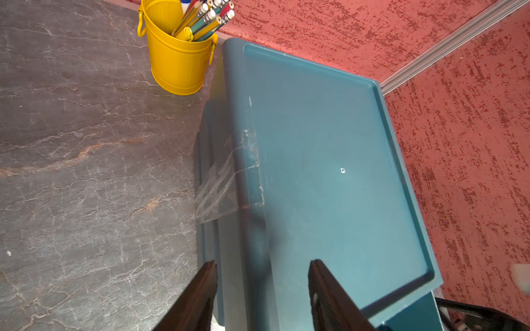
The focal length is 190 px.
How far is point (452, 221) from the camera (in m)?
0.557
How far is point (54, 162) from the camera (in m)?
0.248
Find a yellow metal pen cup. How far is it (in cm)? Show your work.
Position in the image: (181, 59)
Endpoints: (148, 47), (215, 47)
Size in the image = 215 - 148 = 67 px
Real size ≈ 9.7 cm
Distance = focal length * real size / size in the image = 190 * 9.7 / 67 = 27.5 cm
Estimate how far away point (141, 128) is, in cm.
30.4
